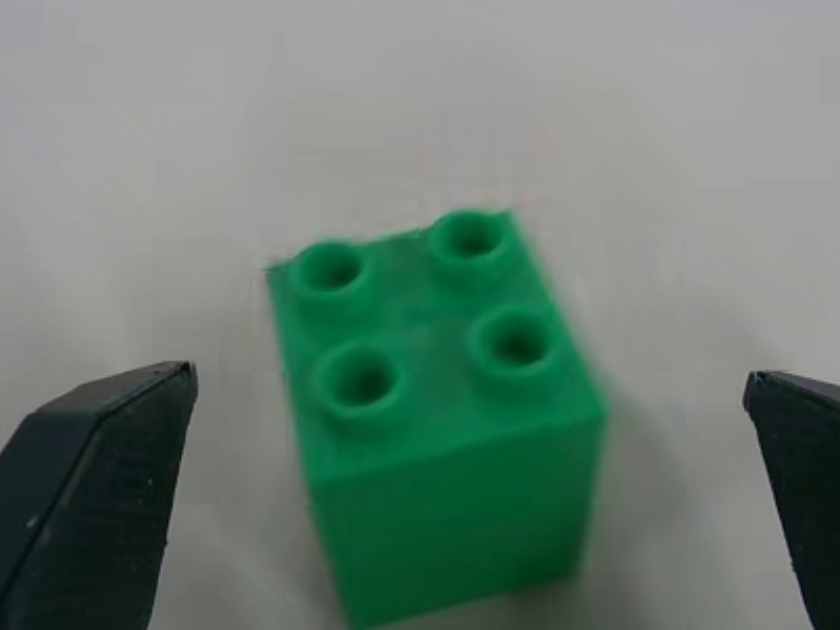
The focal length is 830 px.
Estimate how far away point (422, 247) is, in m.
0.11
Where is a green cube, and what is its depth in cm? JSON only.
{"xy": [449, 405], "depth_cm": 9.0}
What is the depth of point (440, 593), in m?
0.11
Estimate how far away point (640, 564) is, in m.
0.11
